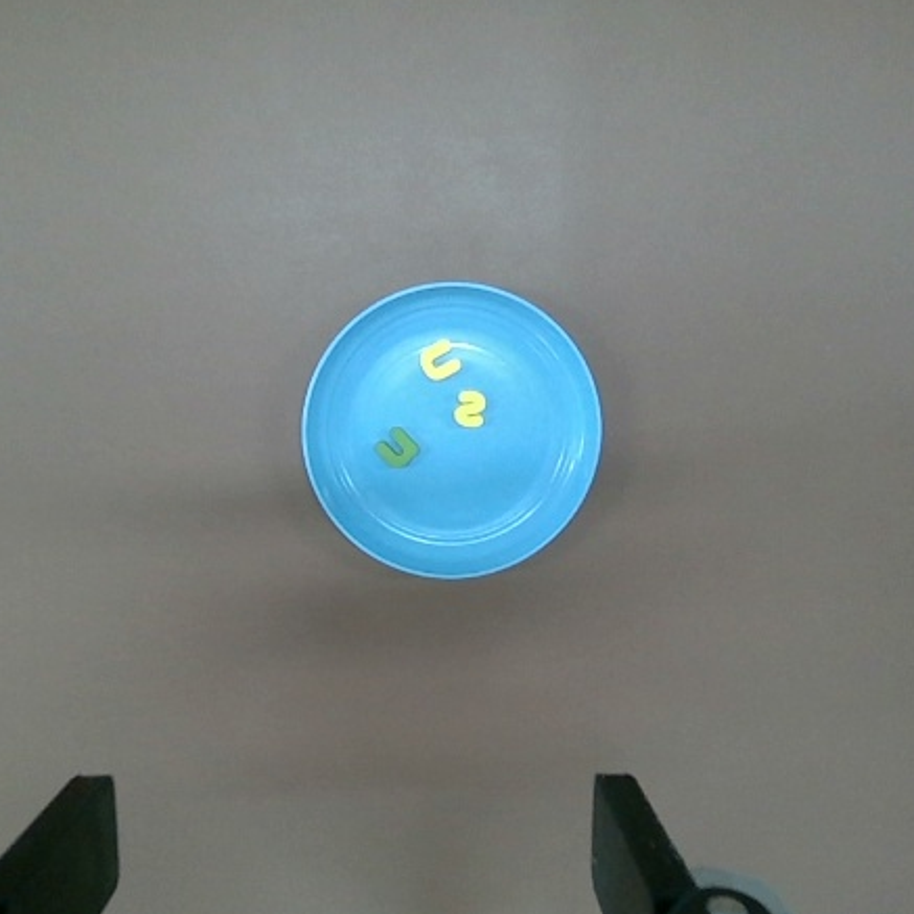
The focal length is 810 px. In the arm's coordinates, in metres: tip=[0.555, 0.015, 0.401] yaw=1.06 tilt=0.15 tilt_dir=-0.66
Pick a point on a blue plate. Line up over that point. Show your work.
Blue plate: at (450, 404)
Spot straight below the gripper: (405, 439)
Offset right in the picture ≈ 0.031 m
Offset up in the picture ≈ 0.023 m
Picture right, in the arm's axes = (cos(yaw), sin(yaw)) = (cos(1.06), sin(1.06)) = (0.489, 0.872)
Picture up, in the arm's axes = (-sin(yaw), cos(yaw)) = (-0.872, 0.489)
Move = offset right × picture right + offset up × picture up = 0.031 × (0.489, 0.872) + 0.023 × (-0.872, 0.489) = (-0.005, 0.038) m
Goal = tip + move = (0.555, 0.015) + (-0.005, 0.038) = (0.550, 0.053) m
Length of the move = √((-0.005)² + 0.038²) = 0.038 m
Lined up before moving (within 0.02 m)? 0.038 ≥ 0.02, so no
